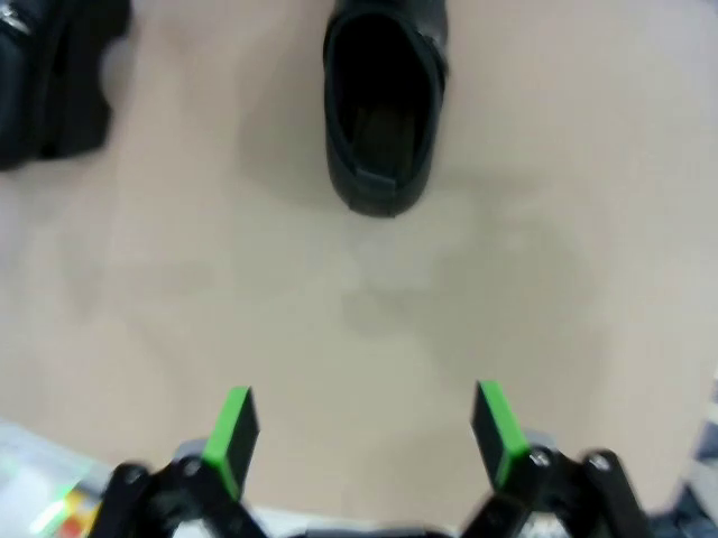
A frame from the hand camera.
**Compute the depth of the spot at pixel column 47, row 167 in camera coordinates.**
34 cm.

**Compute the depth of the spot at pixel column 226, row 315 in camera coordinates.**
34 cm.

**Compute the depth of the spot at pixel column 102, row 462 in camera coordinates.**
38 cm.

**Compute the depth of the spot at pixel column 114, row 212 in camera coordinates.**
34 cm.

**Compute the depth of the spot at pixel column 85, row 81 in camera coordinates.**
28 cm.

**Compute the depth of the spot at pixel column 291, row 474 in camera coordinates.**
36 cm.

